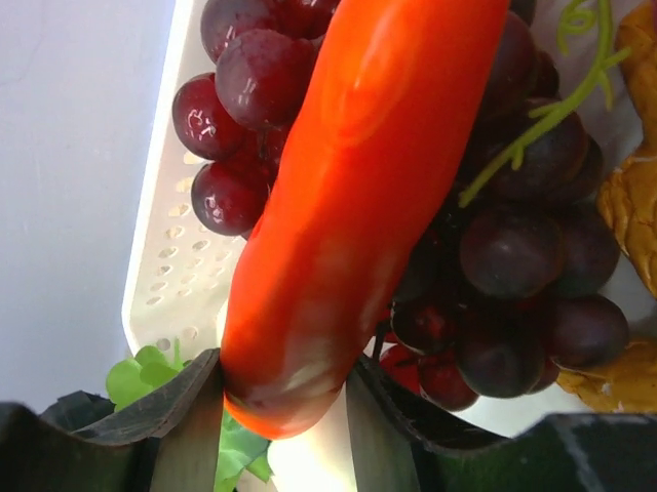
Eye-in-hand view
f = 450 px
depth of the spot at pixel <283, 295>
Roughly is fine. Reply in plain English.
The spot at pixel <283, 295> is at a depth of 94 mm.
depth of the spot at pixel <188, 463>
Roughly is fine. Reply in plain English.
The spot at pixel <188, 463> is at a depth of 88 mm.
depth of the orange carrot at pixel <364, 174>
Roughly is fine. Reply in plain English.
The orange carrot at pixel <364, 174> is at a depth of 74 mm.
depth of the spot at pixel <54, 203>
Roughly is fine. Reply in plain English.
The spot at pixel <54, 203> is at a depth of 352 mm.
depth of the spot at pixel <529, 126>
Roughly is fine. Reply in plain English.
The spot at pixel <529, 126> is at a depth of 84 mm.
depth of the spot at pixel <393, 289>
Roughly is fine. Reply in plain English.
The spot at pixel <393, 289> is at a depth of 100 mm.
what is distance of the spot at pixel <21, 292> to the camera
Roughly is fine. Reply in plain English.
The depth of the spot at pixel <21, 292> is 424 mm.
